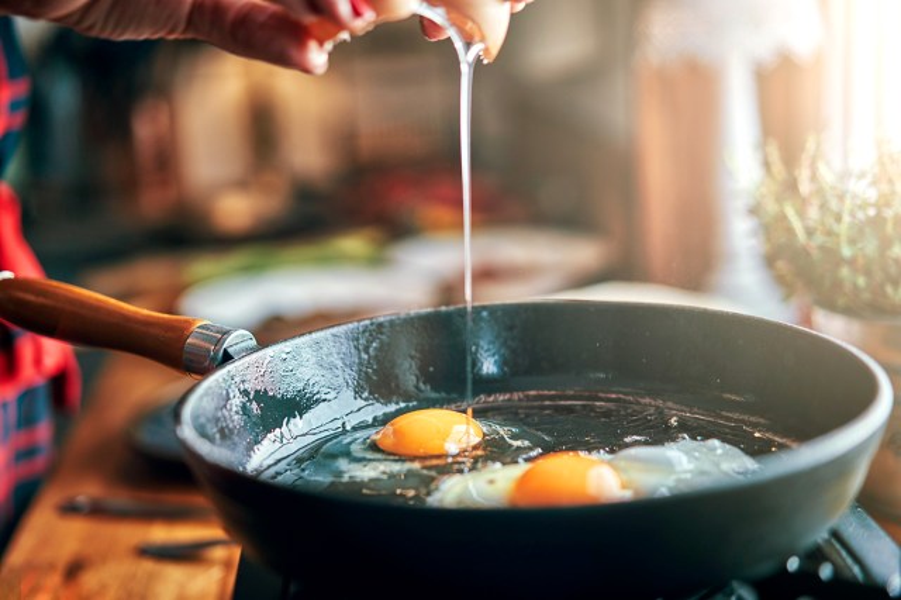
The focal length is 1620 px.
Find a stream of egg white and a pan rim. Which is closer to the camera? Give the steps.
Stream of egg white: at (465, 168), depth: about 70.0 cm
Pan rim: at (767, 462), depth: about 57.8 cm
Depths: 57.8 < 70.0
Closer to the camera: pan rim
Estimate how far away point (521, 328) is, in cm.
76.3
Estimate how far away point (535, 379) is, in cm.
76.5
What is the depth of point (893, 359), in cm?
77.2
